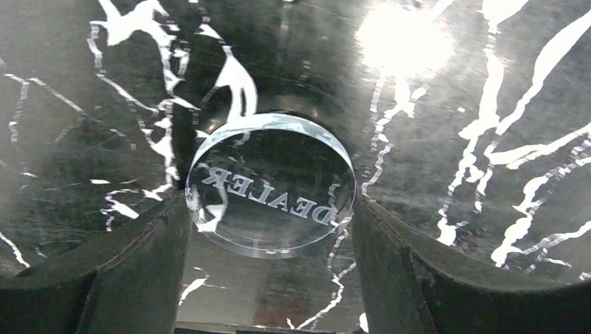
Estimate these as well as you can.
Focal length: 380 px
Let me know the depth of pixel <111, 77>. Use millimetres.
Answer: 116 mm, roughly.
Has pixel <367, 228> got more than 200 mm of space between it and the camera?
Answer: Nope.
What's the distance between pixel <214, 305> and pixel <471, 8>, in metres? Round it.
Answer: roughly 0.17 m
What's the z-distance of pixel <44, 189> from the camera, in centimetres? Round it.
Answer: About 14 cm from the camera.
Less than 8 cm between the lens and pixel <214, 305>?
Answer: Nope.
